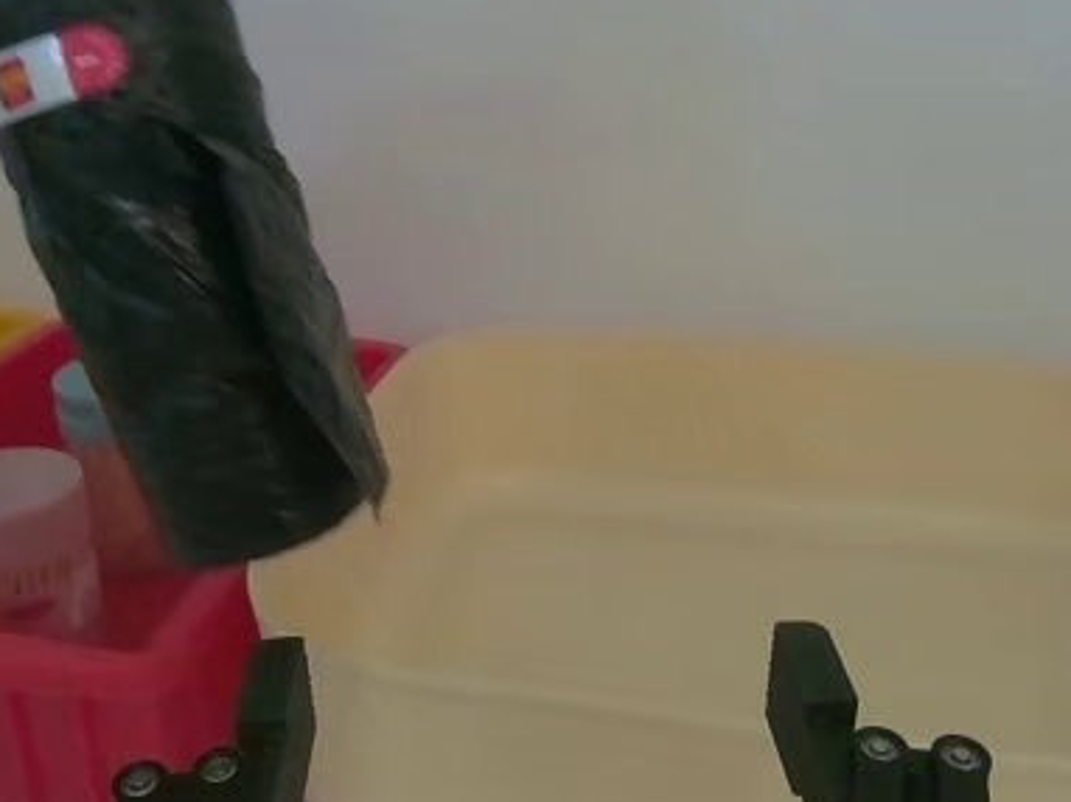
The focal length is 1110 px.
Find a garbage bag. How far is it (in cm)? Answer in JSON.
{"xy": [85, 7], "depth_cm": 15.8}
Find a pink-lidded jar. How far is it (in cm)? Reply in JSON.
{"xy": [4, 514], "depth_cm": 33.2}
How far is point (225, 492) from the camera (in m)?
0.179
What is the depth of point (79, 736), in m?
0.301
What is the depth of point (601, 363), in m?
0.485
